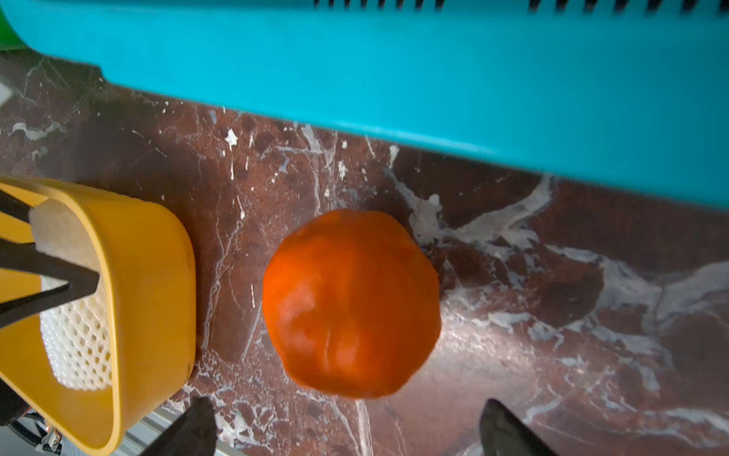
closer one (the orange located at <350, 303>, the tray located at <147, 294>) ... The orange
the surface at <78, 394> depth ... 214 mm
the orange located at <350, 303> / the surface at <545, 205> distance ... 93 mm
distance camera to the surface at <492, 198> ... 139 mm
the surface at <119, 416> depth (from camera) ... 164 mm
